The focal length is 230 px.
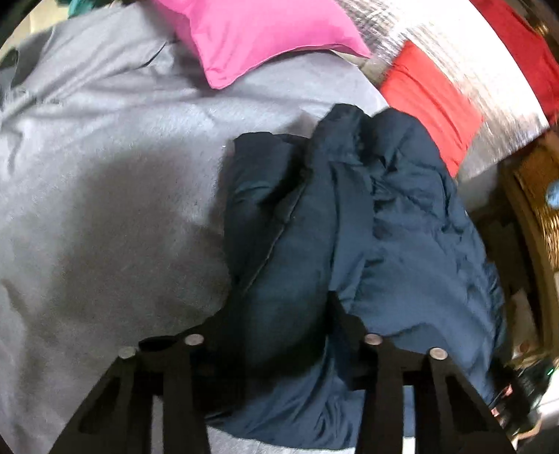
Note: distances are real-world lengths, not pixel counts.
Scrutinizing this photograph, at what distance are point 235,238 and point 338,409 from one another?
0.130 metres

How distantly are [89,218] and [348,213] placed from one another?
0.571 feet

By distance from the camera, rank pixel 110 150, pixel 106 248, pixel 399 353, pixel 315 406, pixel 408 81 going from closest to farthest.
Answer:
pixel 399 353, pixel 315 406, pixel 106 248, pixel 110 150, pixel 408 81

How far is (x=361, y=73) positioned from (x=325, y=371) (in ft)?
1.716

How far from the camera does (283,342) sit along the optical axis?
0.288 feet

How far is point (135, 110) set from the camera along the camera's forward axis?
0.159m

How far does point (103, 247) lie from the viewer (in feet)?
0.375

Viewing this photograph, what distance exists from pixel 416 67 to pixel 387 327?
2.494 feet

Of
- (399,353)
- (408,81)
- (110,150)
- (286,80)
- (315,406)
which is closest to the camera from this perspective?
(399,353)

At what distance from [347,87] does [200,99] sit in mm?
266

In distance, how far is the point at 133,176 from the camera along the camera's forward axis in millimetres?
144

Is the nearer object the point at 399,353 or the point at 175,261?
the point at 399,353

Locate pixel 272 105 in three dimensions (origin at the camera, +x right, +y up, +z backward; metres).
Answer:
(-0.009, 0.152, -0.255)

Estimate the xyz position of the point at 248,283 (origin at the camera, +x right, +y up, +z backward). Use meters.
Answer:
(-0.014, -0.025, -0.098)

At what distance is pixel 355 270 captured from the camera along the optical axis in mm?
135

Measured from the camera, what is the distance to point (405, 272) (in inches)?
6.23

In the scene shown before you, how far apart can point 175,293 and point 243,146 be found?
117 mm

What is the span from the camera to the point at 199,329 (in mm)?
81

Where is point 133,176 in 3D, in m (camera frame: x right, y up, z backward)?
(-0.111, 0.040, -0.143)

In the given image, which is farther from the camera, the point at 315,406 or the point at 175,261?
the point at 175,261

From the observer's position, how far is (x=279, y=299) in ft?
0.315

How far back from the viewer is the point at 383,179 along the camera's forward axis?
183 mm

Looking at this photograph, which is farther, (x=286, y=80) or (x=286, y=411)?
(x=286, y=80)
